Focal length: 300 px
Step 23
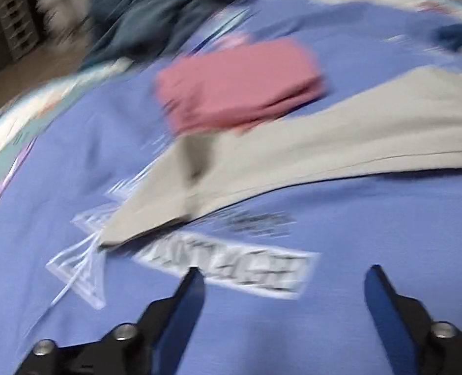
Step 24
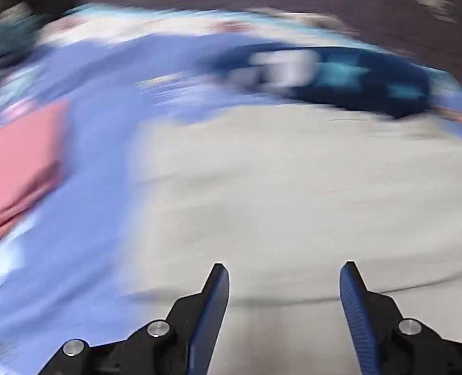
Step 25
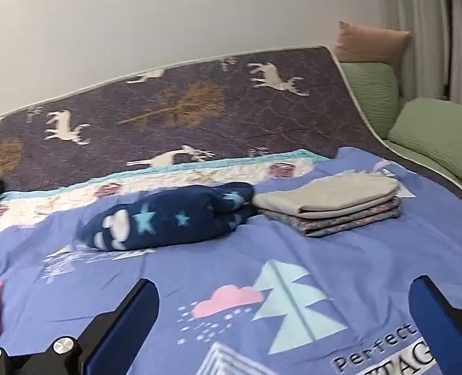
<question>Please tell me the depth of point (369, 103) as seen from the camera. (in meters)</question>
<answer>Approximately 1.314 m.</answer>
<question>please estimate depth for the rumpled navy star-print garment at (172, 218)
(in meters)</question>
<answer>Approximately 0.512 m.</answer>
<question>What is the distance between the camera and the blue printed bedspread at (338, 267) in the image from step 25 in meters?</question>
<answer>Approximately 0.374 m.</answer>
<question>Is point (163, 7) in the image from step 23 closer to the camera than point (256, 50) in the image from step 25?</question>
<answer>Yes.</answer>
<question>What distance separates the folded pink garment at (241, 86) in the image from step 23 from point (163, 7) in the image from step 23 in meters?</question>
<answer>Approximately 0.397 m.</answer>
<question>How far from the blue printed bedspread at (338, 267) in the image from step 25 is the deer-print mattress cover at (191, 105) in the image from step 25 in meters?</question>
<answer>Approximately 1.022 m.</answer>
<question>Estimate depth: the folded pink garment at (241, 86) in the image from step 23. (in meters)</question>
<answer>Approximately 0.385 m.</answer>
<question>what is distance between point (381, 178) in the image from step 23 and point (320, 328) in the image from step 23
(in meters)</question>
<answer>Approximately 0.108 m.</answer>
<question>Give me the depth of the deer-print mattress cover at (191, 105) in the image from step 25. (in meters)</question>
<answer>Approximately 1.236 m.</answer>
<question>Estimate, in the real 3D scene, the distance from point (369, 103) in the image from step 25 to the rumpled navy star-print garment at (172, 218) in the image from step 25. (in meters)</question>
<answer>Approximately 1.196 m.</answer>
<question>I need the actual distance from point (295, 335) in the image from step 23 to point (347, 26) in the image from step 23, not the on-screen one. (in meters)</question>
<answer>Approximately 0.612 m.</answer>
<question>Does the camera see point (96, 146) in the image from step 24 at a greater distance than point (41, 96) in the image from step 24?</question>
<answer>No.</answer>
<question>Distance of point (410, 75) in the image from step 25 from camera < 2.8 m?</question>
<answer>Yes.</answer>
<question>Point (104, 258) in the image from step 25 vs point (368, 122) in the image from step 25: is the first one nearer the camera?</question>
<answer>Yes.</answer>
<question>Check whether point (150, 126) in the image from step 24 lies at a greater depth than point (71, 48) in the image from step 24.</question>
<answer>No.</answer>
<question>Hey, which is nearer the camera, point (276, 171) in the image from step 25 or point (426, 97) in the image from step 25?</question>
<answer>Point (276, 171) in the image from step 25.</answer>
